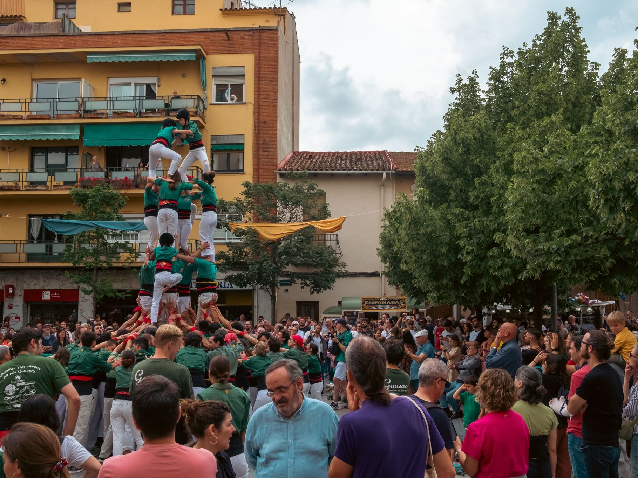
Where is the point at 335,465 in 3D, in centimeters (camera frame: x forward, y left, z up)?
(356, -9, -118)

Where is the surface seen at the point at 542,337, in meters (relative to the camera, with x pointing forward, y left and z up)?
(10.24, -3.34, -1.47)

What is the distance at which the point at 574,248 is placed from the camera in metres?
12.1

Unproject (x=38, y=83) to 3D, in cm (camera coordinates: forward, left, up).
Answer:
(3185, 1312, 728)

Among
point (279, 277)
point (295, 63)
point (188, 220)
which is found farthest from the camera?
point (295, 63)

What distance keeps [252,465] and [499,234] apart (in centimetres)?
1157

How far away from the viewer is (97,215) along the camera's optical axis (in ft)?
88.3

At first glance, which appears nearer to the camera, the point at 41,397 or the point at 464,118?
the point at 41,397

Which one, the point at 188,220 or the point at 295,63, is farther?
the point at 295,63

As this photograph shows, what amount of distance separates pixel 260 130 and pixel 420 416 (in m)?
28.5

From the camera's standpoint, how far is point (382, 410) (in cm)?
359

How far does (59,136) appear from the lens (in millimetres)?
30365

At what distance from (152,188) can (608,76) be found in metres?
12.3

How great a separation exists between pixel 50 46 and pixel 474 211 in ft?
74.6

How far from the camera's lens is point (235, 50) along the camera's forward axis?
31409 mm

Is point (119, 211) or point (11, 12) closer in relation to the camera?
point (119, 211)

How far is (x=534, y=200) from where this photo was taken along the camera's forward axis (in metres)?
12.3

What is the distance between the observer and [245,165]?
3118 cm

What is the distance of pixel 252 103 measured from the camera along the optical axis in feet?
103

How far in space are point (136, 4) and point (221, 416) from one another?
32.1 meters

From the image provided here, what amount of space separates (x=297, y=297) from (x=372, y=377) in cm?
2746

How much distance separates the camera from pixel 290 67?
1400 inches

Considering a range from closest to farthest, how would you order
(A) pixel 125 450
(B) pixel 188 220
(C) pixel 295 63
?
(A) pixel 125 450, (B) pixel 188 220, (C) pixel 295 63
